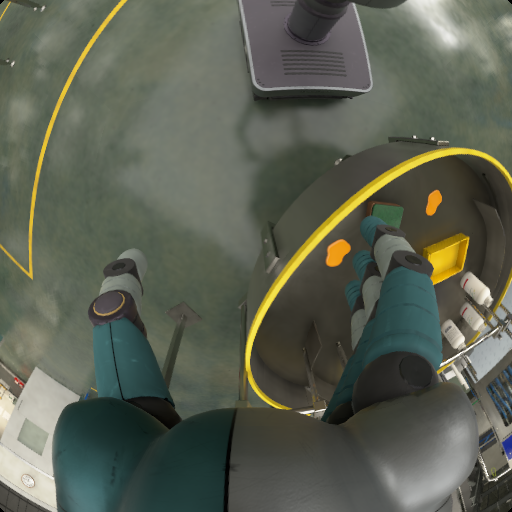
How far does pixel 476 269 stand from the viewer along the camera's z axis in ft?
1.948

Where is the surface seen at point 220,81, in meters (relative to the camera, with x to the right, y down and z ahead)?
(-0.182, -0.896, 0.848)

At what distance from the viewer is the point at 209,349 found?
5.939 ft

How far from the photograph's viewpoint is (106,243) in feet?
4.161

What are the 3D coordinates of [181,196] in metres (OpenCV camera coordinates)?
(-0.424, -0.338, 1.150)

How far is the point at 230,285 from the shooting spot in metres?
1.458

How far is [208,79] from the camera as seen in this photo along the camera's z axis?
32.99 inches

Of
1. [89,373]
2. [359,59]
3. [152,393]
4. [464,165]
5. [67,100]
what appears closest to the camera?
[152,393]

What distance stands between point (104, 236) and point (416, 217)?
1.680 m

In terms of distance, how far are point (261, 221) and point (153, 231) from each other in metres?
0.675

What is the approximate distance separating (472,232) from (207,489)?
94.8cm

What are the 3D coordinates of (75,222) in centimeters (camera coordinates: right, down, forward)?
(-130.8, -24.3, 117.3)

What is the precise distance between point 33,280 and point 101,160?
1709 mm

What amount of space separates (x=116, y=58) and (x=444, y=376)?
312.5 centimetres

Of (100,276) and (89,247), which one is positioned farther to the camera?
(100,276)

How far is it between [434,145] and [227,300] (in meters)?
1.459

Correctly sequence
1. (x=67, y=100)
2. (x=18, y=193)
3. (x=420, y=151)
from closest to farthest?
(x=420, y=151) < (x=67, y=100) < (x=18, y=193)

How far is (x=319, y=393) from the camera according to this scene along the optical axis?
73.3 centimetres

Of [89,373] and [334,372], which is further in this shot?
[89,373]

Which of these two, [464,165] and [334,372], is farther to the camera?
[334,372]

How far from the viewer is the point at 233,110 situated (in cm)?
93.4

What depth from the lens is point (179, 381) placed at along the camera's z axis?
2143 mm

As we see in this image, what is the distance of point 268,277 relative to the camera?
1.485ft
